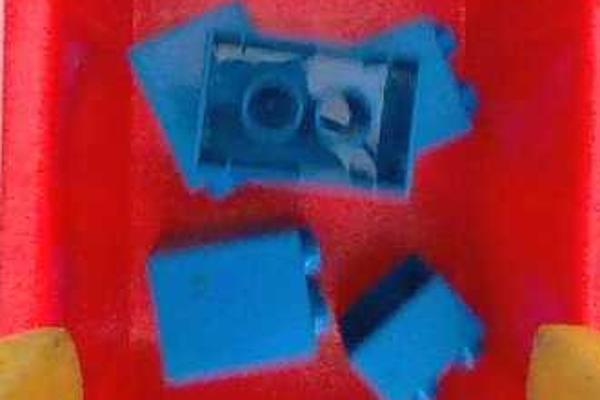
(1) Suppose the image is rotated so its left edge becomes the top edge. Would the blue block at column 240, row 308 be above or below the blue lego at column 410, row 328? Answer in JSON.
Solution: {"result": "above"}
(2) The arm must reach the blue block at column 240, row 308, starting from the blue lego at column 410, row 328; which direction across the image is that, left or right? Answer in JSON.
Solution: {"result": "left"}
